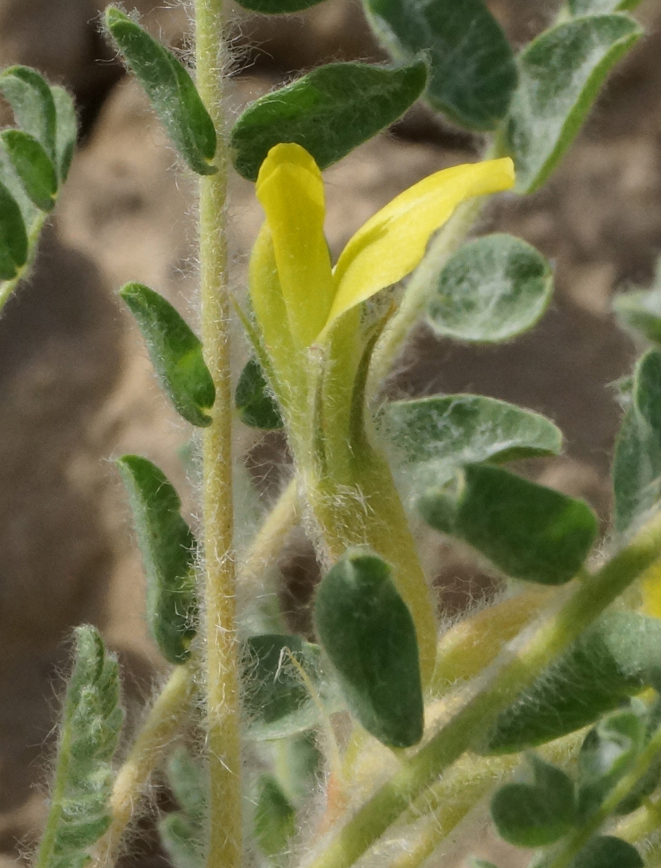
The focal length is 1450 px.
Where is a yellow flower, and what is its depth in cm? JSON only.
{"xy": [363, 250], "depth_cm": 6.6}
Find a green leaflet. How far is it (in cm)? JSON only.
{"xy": [162, 555], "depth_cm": 7.9}
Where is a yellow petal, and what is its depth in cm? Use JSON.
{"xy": [298, 237], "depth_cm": 6.6}
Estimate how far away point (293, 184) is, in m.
0.07
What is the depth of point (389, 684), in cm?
6.1
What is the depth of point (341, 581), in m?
0.06
